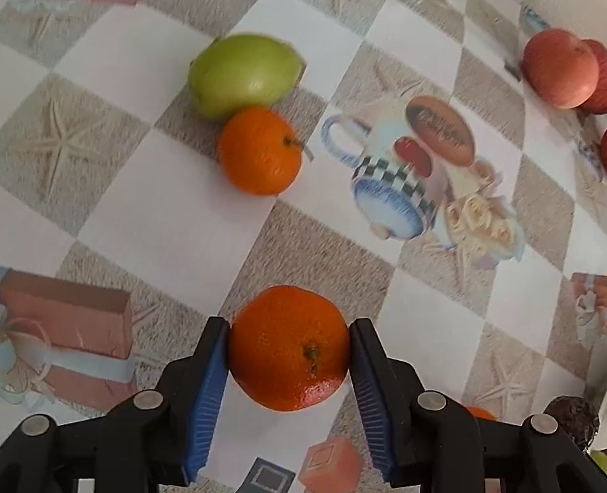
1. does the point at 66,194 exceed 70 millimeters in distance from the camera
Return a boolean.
true
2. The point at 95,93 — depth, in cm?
Around 14.9 centimeters.
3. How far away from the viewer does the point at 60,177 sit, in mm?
It's roughly 136 millimeters from the lens.
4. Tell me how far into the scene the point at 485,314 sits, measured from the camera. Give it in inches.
About 7.6 inches.
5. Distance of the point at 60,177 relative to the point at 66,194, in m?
That's roughly 0.009 meters.
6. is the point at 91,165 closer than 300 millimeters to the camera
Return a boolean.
true
